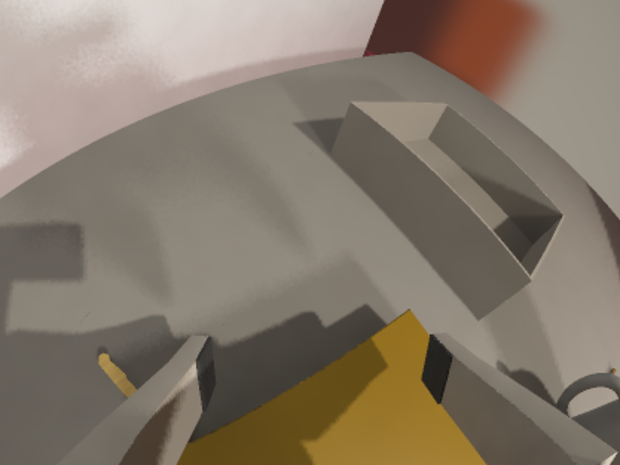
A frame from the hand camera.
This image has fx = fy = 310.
What depth does the camera see the spot at pixel (186, 112) at, in cm? Roughly is fine. Use a full sentence. The distance from the camera to the spot at pixel (186, 112) is 29 cm.
how far is it the spot at pixel (314, 15) to the spot at pixel (213, 161)
Answer in cm. Roughly is fine. Use a full sentence. Taking depth into account, the spot at pixel (314, 15) and the spot at pixel (213, 161) are 60 cm apart.
what is distance of the mug located at (601, 413) to the camera
Answer in cm. Roughly is fine. Use a full sentence. The distance from the camera to the mug located at (601, 413) is 13 cm.
Would you say the spot at pixel (124, 274) or the spot at pixel (213, 161) is farther from the camera? Use a full sentence. Of the two, the spot at pixel (124, 274) and the spot at pixel (213, 161), the farther is the spot at pixel (213, 161).
How far back from the lens is the spot at pixel (127, 314), in cm? Roughly is fine. Use a full sentence. The depth at the spot at pixel (127, 314) is 15 cm.
How much distance separates the camera from the spot at pixel (421, 202), in cm? Roughly is fine. Use a full sentence. The range from the camera to the spot at pixel (421, 202) is 24 cm.
If I drew a straight line from the mug located at (601, 413) to the bin located at (440, 207), how long would it be, in cm? Roughly is fine. Use a full sentence. Measured in 3D, the distance from the mug located at (601, 413) to the bin located at (440, 207) is 20 cm.
Distance of the bin located at (440, 207) from the lens, in cm? Roughly is fine. Use a full sentence. From the lens, the bin located at (440, 207) is about 22 cm away.
